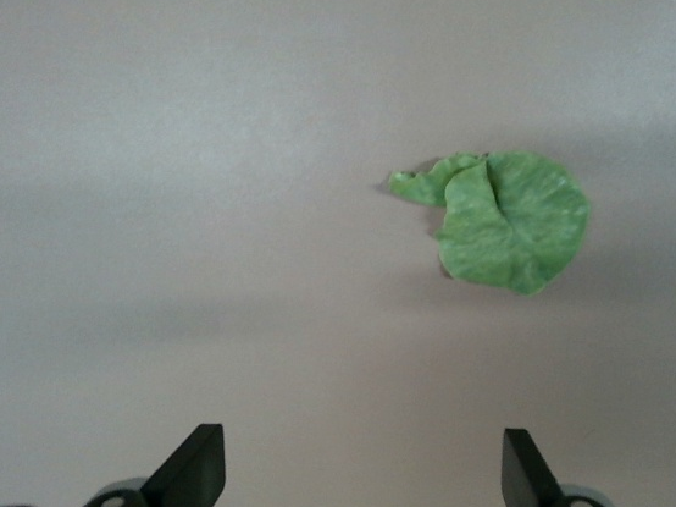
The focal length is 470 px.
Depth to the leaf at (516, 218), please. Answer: 348 millimeters
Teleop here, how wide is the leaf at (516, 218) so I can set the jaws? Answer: 106 millimeters
